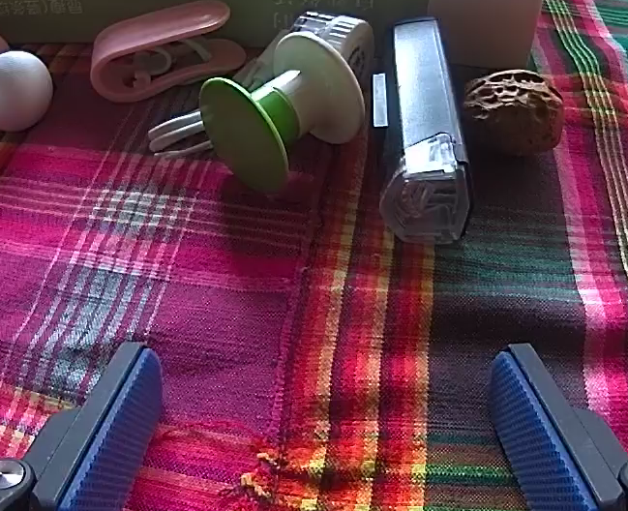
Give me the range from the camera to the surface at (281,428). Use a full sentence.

The surface at (281,428) appears at a camera distance of 4.7 in.

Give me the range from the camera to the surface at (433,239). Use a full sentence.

The surface at (433,239) appears at a camera distance of 5.8 in.

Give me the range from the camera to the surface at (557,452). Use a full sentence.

The surface at (557,452) appears at a camera distance of 3.3 in.

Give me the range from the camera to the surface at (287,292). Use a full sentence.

The surface at (287,292) appears at a camera distance of 5.5 in.

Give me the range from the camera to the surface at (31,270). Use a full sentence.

The surface at (31,270) appears at a camera distance of 5.6 in.

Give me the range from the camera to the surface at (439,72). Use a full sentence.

The surface at (439,72) appears at a camera distance of 5.8 in.

